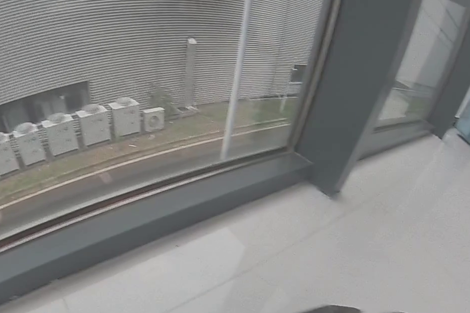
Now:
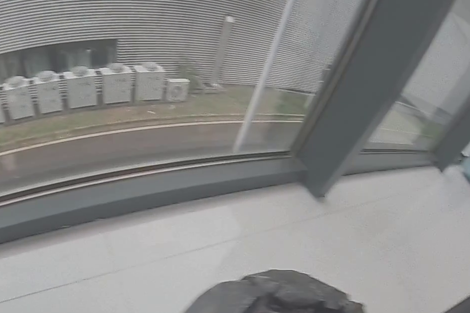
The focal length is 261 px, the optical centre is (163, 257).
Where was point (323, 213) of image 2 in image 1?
[342, 213]
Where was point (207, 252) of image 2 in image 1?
[210, 299]
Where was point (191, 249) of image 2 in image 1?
[187, 298]
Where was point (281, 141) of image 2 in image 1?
[274, 135]
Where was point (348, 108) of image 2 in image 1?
[349, 75]
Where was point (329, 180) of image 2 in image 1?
[343, 169]
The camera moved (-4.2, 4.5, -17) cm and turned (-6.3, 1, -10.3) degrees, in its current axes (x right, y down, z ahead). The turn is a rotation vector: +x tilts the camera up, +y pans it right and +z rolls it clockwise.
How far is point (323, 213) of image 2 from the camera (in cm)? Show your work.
Match in image 1: (342, 213)
Lens distortion: too large to triangulate
Estimated depth ≈ 73.1 cm
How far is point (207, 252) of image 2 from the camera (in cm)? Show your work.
Match in image 1: (210, 299)
Lens distortion: small
With the camera's turn undone = (210, 299) rotated by (6.3, -1, 10.3) degrees = (199, 277)
Parallax in y = 277 − 252 = 25 px
Pixels from centre = 277 − 257 = 20 px
Depth = (focal length × move down − pixels from centre × move ahead) / parallax = (261 × 4.5 − 20 × (-17)) / 25 = (1174.5 − (-340)) / 25 = 1514.5 / 25 = 60.6 cm
